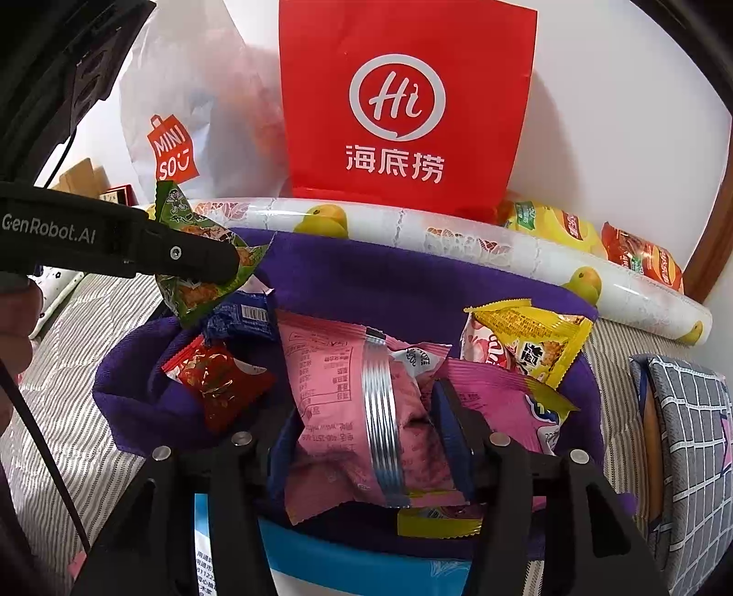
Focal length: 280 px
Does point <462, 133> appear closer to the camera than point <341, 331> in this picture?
no
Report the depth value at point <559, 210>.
0.276 metres
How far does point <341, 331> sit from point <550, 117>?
0.375 metres
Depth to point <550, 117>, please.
0.241 metres
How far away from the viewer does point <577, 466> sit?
0.055 metres
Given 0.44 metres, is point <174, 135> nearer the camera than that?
yes
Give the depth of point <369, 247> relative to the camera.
0.232 metres
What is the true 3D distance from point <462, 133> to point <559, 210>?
0.175 metres
